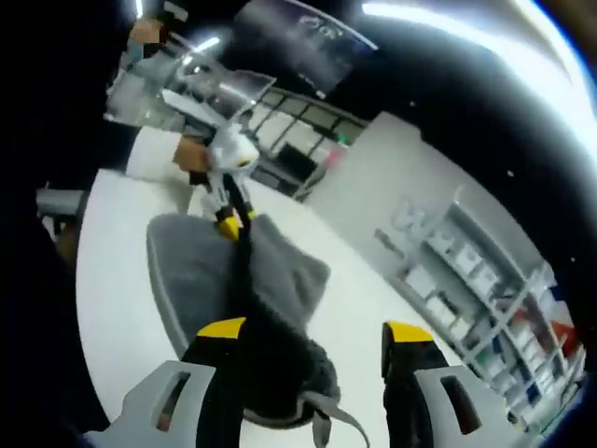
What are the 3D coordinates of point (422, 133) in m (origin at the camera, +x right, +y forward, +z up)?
(1.729, 2.460, 1.560)

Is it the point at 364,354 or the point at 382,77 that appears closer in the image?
the point at 364,354

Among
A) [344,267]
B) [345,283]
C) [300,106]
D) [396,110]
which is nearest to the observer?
[345,283]

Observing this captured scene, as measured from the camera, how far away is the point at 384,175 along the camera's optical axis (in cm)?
270.7

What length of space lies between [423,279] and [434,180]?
4.725 ft

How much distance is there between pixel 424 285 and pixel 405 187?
55.23 inches

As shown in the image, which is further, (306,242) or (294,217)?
(294,217)

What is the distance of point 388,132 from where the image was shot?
2655mm

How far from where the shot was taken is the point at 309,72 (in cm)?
52.6

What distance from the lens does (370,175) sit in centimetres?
278.1

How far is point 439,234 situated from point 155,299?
2.438 meters

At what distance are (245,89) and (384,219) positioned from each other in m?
2.521

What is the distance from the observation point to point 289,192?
2.972 metres

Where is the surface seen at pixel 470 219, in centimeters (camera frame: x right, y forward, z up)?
(178.5, 169.3, 14.5)

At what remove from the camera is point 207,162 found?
28.3cm

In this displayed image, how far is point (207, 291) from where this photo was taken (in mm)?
184

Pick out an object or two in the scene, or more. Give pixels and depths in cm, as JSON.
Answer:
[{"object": "towel", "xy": [200, 271], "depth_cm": 19.9}]

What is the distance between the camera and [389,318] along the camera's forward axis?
0.564 metres
